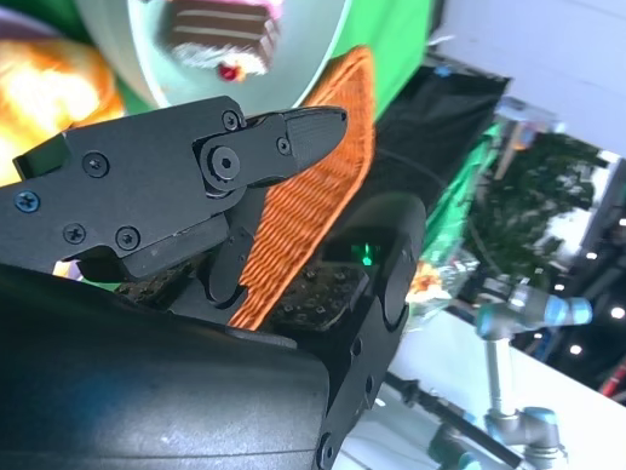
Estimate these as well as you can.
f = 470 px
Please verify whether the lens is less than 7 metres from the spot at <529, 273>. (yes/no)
yes
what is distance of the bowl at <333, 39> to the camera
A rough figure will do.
Its depth is about 0.4 metres.
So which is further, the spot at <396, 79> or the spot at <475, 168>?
The spot at <475, 168>.
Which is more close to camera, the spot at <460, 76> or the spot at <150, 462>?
The spot at <150, 462>, by the look of it.
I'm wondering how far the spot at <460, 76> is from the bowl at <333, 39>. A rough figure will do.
It comes to 1.0 metres.
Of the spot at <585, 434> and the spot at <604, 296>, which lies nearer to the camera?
The spot at <585, 434> is nearer.
